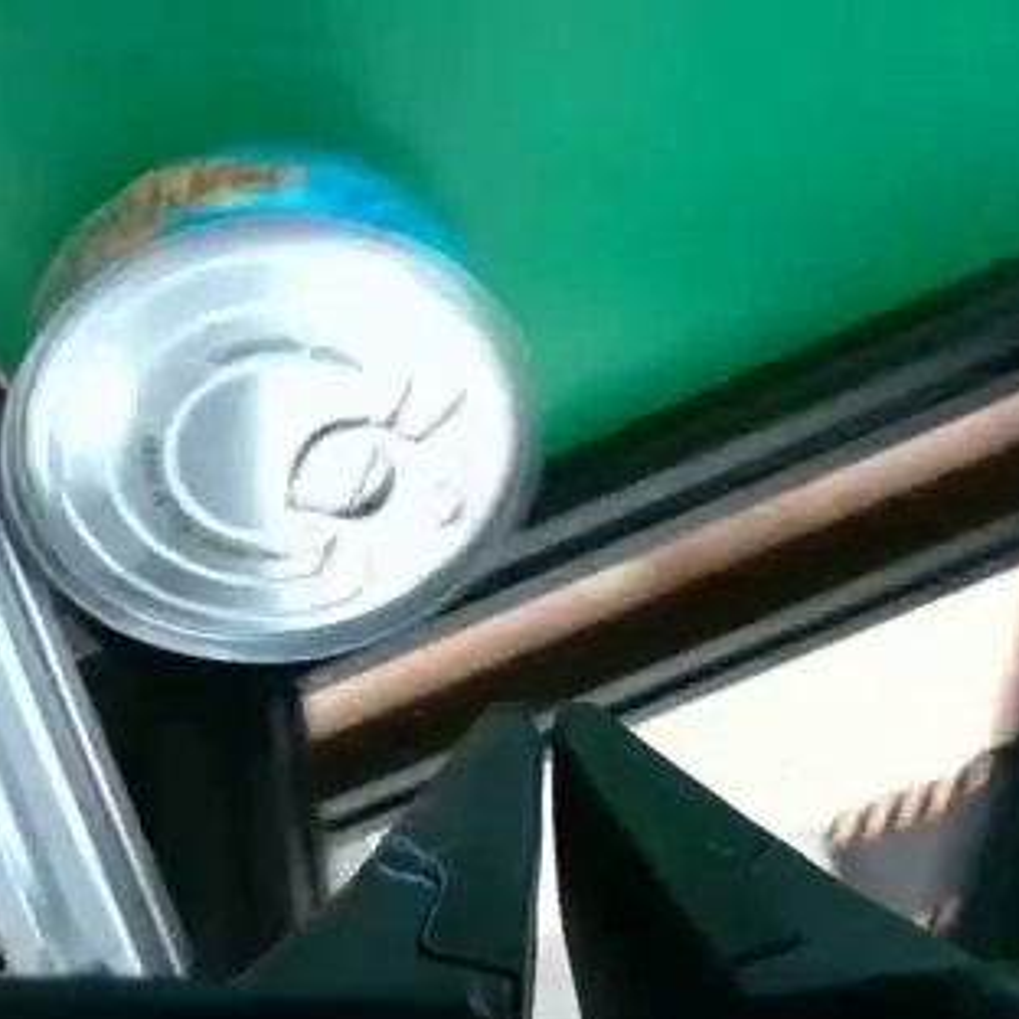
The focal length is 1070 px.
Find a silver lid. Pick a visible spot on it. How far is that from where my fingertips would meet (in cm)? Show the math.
Where the fingertips would meet: at (568, 766), depth: about 10.9 cm
Silver lid: at (266, 432), depth: about 17.8 cm
Forward = object depth - fingertip depth = 17.8 - 10.9 = 6.9 cm
Right of the fingertips: about -4.4 cm
Down from the fingertips: about -4.4 cm
Straight-line distance = sqrt(forward^2 + right^2 + down^2) = sqrt(6.9^2 + (-4.4)^2 + (-4.4)^2) = 9.3 cm
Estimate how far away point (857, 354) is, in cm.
22.3
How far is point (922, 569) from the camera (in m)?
0.264
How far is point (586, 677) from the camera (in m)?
0.265
